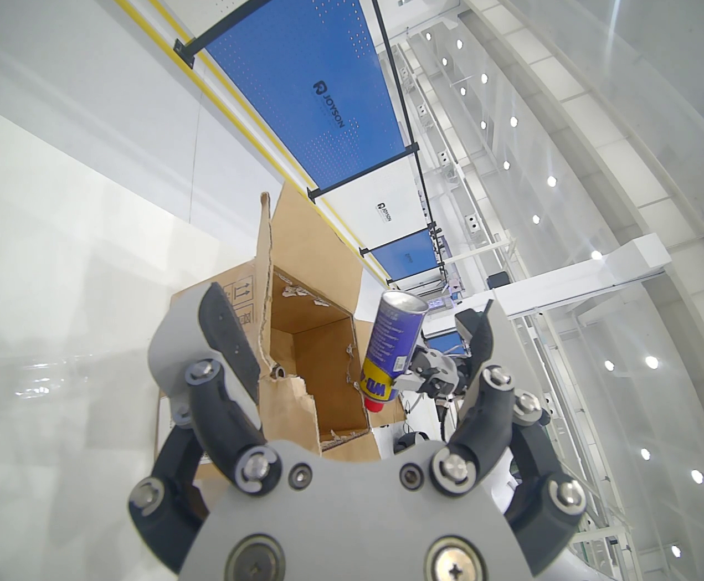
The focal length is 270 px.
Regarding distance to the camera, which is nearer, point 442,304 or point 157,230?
point 157,230

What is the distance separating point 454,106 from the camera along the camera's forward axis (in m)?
8.345

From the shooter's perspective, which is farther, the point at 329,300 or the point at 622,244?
the point at 622,244

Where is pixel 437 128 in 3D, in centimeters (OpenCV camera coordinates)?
(268.5, -510.5, 811.7)

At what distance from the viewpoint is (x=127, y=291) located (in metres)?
0.335

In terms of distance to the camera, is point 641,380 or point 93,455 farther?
point 641,380

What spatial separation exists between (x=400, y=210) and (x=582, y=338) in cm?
710.8

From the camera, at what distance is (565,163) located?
6.433 m

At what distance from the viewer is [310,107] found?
190.7 cm

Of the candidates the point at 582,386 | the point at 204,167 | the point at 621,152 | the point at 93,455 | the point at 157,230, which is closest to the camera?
the point at 93,455

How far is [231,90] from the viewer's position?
189.4 cm

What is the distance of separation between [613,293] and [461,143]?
6074 millimetres

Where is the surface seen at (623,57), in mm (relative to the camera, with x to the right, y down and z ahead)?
(5814, -5003, 4687)

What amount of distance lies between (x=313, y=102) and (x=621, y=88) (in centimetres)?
756.6

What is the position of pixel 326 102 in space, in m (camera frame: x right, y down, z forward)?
(-0.188, -1.365, 1.884)

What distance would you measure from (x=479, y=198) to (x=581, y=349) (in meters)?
5.070

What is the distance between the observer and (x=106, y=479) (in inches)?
10.01

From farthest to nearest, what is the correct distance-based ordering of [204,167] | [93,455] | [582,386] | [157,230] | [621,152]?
[582,386] > [621,152] > [204,167] > [157,230] > [93,455]

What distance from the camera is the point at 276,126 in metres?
2.006

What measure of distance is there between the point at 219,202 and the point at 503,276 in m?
6.751

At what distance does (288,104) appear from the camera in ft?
6.124

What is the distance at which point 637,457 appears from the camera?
5.527 metres

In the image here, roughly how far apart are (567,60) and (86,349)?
391.47 inches
